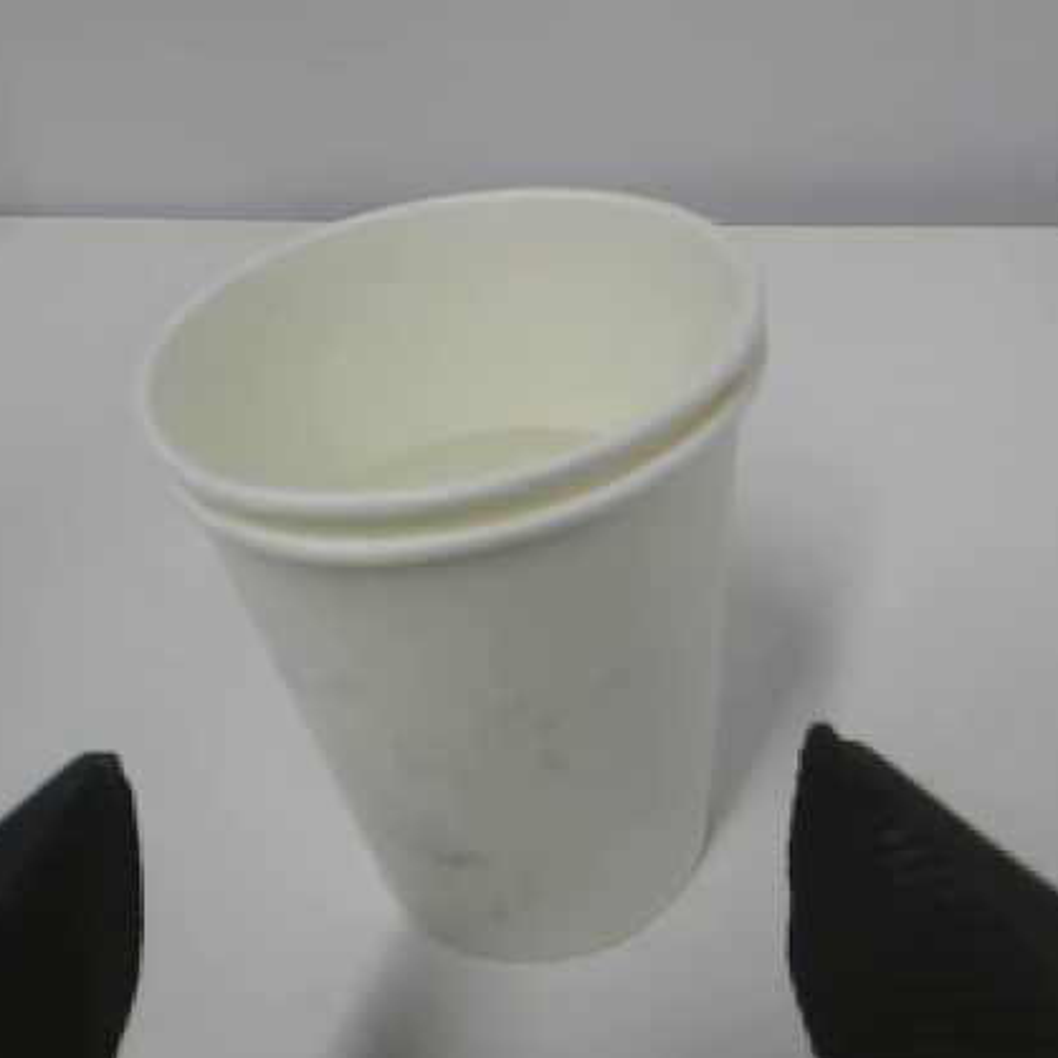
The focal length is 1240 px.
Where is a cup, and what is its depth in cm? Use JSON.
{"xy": [482, 659], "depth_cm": 13.0}
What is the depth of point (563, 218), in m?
0.168
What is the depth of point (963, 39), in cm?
32.6
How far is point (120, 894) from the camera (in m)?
0.112
